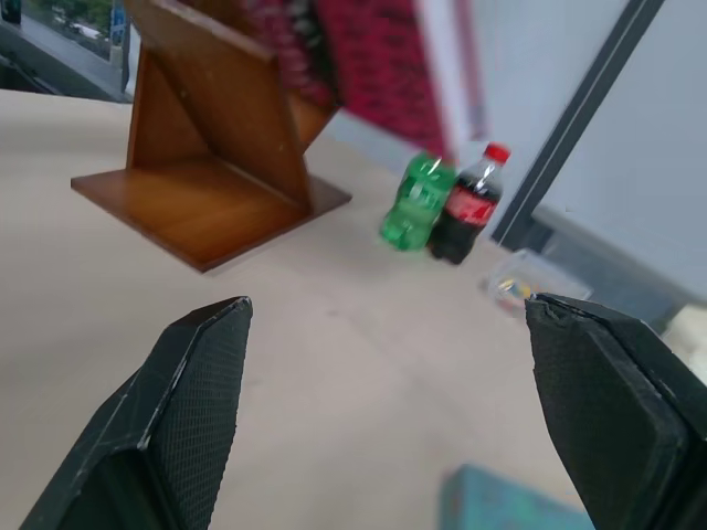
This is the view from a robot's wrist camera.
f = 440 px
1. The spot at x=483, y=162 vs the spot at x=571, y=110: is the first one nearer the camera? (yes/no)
Yes.
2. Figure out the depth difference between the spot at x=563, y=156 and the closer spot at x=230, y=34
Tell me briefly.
About 481 millimeters further away.
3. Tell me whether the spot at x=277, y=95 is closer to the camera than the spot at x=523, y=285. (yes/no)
Yes.
